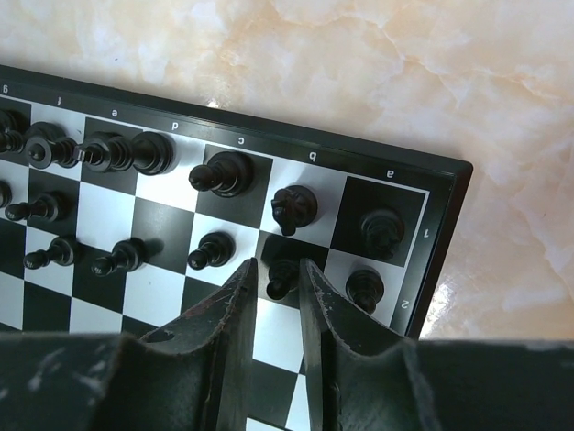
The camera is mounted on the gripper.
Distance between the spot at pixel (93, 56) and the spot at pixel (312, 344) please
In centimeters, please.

17.8

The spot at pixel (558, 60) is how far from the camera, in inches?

5.4

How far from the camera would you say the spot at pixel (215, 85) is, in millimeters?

170

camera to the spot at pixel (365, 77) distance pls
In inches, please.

6.1

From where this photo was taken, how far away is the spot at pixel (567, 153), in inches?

5.6

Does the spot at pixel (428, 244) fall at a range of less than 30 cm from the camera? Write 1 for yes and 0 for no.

1

